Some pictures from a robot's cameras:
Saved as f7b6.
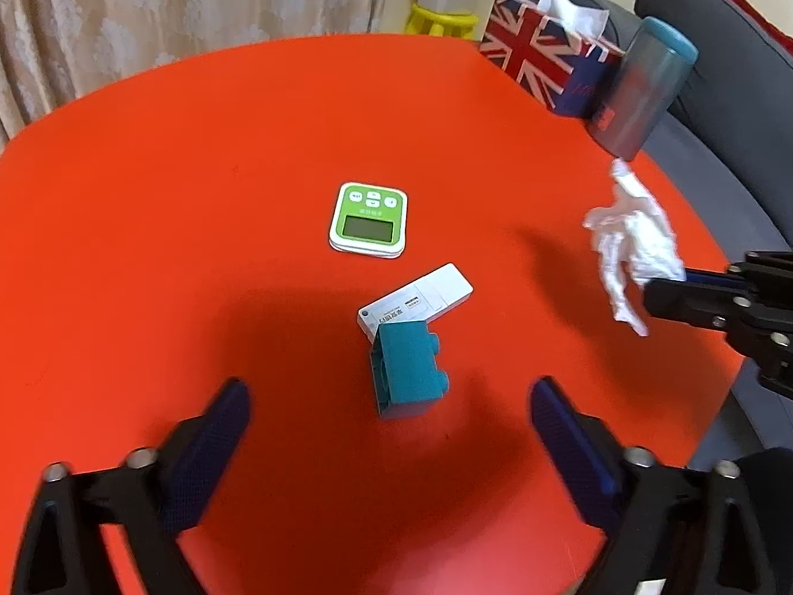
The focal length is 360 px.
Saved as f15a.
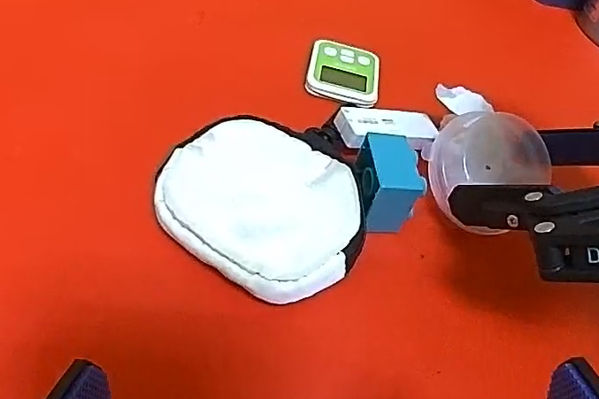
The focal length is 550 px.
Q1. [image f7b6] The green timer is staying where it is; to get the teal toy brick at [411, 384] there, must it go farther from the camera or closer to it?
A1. farther

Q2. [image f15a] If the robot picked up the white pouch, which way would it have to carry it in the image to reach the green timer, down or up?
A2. up

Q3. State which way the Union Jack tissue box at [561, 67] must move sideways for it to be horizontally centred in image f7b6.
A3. left

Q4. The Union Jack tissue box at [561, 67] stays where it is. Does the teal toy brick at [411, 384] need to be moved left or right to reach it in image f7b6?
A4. right

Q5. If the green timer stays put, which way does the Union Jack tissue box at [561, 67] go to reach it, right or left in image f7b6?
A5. left

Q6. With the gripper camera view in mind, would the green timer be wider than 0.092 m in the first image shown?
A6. nope

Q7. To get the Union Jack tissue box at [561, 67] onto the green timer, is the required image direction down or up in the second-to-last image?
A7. down

